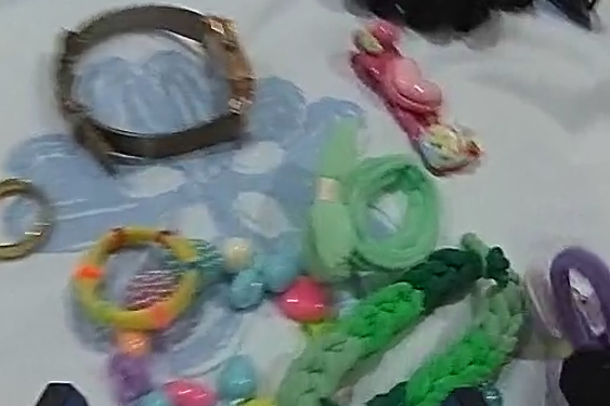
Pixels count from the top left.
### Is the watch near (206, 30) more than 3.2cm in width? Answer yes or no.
yes

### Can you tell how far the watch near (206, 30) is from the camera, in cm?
It's about 20.7cm away.

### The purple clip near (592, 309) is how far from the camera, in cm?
About 16.1cm.

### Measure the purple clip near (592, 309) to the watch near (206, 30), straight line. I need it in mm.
Best guess: 143mm.

